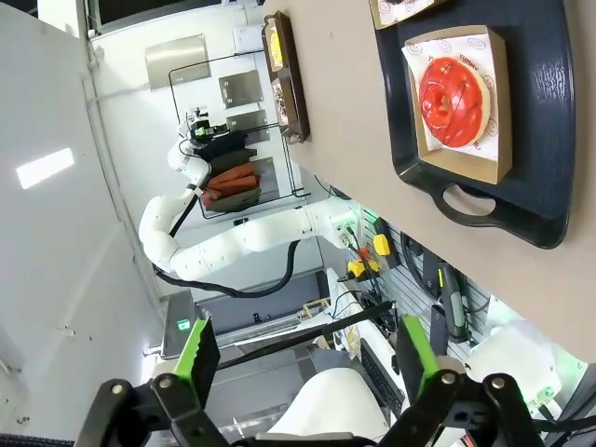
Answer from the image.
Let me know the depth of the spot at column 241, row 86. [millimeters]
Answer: 3843mm
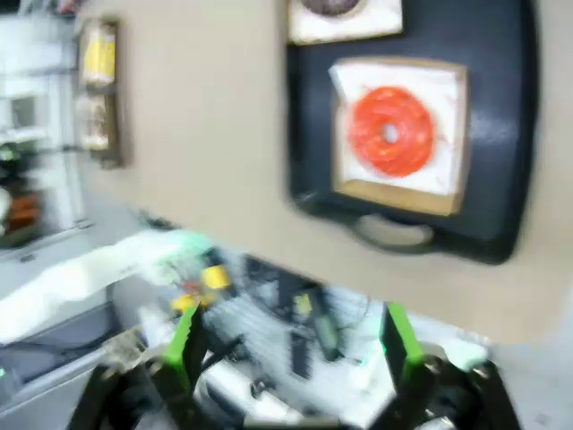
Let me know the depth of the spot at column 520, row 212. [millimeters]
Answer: 261mm
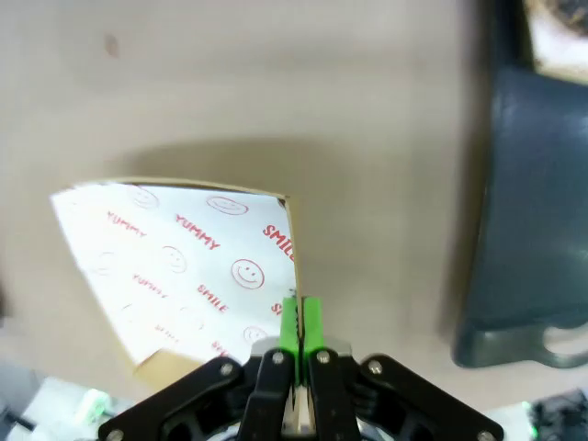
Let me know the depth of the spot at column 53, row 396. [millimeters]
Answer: 462mm
